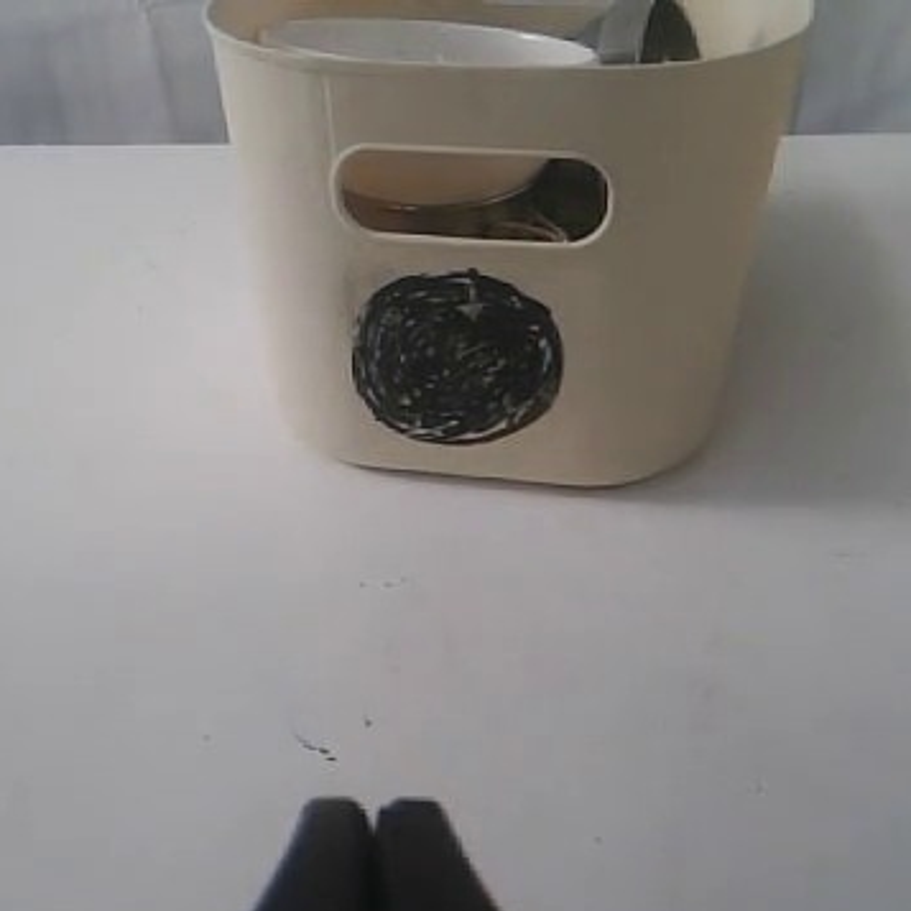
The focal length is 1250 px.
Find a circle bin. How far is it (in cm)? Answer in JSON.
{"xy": [555, 363], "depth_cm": 38.5}
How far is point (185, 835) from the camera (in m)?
0.313
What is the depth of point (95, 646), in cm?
37.0
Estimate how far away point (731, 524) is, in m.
0.404
